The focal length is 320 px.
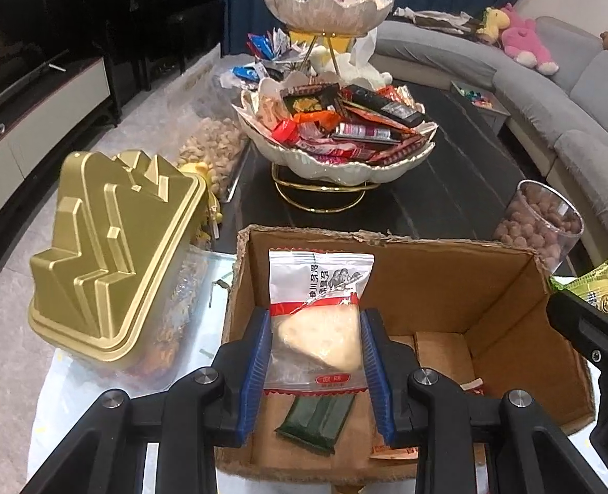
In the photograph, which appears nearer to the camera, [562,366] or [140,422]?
[140,422]

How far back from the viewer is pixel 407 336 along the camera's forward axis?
315 mm

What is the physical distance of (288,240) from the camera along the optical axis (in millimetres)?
212

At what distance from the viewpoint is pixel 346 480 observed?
0.114m

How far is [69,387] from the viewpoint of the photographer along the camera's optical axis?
247 mm

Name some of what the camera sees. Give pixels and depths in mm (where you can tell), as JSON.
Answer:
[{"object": "box", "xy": [376, 278]}, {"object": "green bar", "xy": [315, 420], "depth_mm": 243}, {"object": "gold tin", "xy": [111, 256], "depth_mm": 210}, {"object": "tiered bowl", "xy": [334, 152], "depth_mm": 378}, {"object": "counter", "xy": [464, 173], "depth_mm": 546}, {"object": "white packet", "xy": [319, 297], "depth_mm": 125}]

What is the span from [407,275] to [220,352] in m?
0.177

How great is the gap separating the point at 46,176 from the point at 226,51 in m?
1.760

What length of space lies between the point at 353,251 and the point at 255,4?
245.5 cm

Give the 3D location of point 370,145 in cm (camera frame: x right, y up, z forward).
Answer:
(8.3, 12.6, 38.0)

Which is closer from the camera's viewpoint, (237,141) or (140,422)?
(140,422)

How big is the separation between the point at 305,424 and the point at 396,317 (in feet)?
0.420

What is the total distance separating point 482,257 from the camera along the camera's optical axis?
8.53 inches

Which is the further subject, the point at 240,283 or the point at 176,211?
the point at 176,211

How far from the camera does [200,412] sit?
0.067m

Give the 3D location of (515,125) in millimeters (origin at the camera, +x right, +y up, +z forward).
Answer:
(1052, 597, 1256)

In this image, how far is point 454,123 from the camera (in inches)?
27.06

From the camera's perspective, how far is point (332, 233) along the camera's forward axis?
0.211 meters
